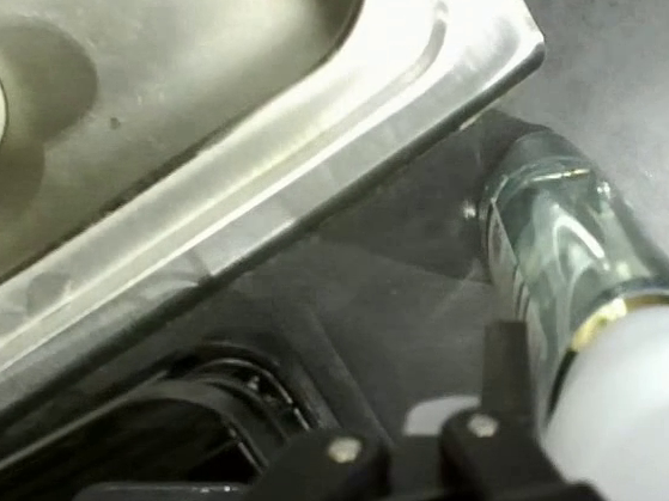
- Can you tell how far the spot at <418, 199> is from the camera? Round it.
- That's 33 centimeters.
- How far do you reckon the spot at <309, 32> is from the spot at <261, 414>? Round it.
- Best guess: 20 centimeters.
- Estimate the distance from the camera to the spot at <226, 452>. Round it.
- It's about 32 centimeters away.
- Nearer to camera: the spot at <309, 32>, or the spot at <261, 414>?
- That's the spot at <261, 414>.
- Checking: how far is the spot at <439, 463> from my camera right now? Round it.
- Estimated at 12 centimeters.
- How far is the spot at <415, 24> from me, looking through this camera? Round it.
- Estimated at 31 centimeters.
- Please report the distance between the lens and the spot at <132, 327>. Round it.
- It's roughly 35 centimeters from the lens.
